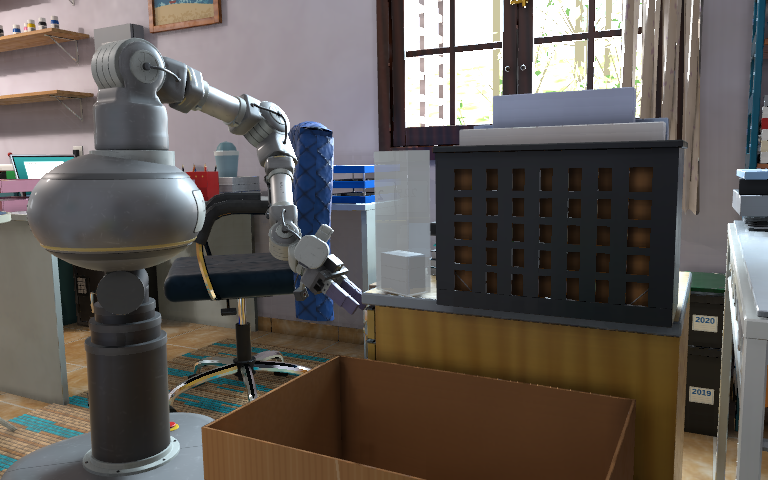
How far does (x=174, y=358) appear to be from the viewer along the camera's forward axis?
2.89m

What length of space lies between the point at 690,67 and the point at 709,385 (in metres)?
1.08

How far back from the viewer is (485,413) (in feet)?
3.70

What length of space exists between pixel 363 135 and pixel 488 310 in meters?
1.93

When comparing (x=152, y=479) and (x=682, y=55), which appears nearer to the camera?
(x=152, y=479)

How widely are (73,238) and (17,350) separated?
158.6 centimetres

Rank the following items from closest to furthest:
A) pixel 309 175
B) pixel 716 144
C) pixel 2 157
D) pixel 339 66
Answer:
pixel 309 175, pixel 716 144, pixel 339 66, pixel 2 157

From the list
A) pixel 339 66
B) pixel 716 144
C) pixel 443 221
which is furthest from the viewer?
pixel 339 66

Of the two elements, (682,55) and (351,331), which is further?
(351,331)

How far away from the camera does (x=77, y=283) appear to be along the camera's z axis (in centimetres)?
347.5

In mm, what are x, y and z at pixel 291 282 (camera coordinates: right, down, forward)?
(-309, 142, 2102)

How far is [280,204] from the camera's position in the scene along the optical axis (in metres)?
1.43

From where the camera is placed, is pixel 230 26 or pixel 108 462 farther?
pixel 230 26

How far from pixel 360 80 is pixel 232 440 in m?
2.26

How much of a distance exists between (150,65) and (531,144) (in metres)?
0.77

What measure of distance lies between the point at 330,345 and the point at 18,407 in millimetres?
1327

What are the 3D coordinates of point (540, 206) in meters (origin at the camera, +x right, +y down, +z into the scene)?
(0.261, -0.056, 1.047)

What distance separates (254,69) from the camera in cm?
318.7

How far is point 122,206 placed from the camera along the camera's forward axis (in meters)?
1.16

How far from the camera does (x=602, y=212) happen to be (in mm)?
1002

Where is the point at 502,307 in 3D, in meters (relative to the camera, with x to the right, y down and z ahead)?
(0.204, 0.116, 1.084)

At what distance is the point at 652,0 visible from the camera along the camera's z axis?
2.24m

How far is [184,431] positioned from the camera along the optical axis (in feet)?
4.91
